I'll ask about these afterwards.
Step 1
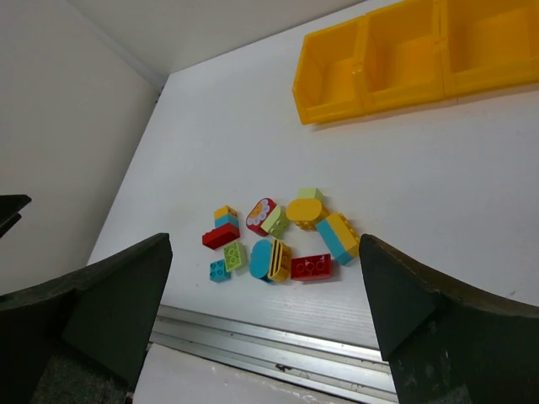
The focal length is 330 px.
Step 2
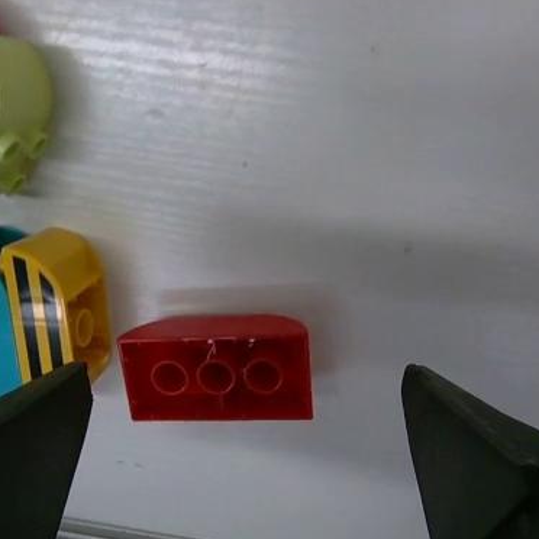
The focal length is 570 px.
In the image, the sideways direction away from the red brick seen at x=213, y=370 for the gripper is right.
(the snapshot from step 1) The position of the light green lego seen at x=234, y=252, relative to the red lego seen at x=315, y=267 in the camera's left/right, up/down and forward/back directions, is 128 millimetres to the left, 8 millimetres up and 89 millimetres forward.
